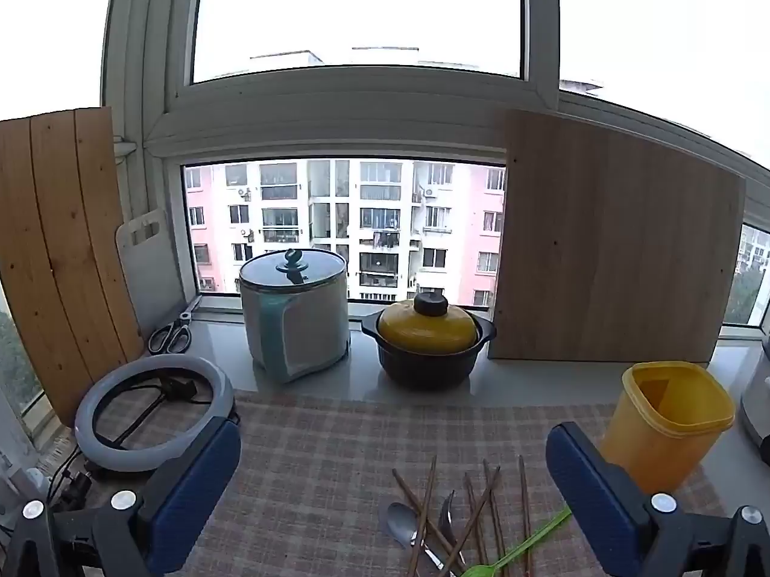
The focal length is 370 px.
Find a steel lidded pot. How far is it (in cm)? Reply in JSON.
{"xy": [295, 311], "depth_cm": 49.1}
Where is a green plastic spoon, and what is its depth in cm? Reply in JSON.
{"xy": [485, 576], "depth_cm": 26.0}
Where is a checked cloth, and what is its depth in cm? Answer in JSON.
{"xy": [316, 479], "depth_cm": 38.6}
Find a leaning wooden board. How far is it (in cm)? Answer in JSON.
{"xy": [611, 238], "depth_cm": 53.1}
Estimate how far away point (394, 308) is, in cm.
55.7
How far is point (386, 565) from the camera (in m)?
0.294
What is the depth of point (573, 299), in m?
0.574
